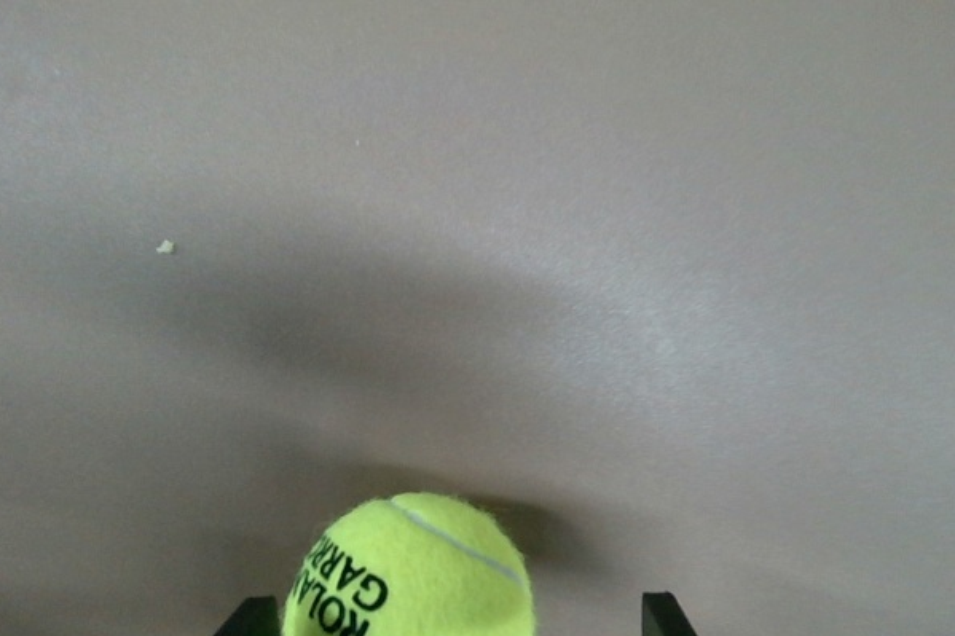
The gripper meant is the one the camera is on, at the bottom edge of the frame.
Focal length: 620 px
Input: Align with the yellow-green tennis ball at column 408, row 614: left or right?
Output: Left
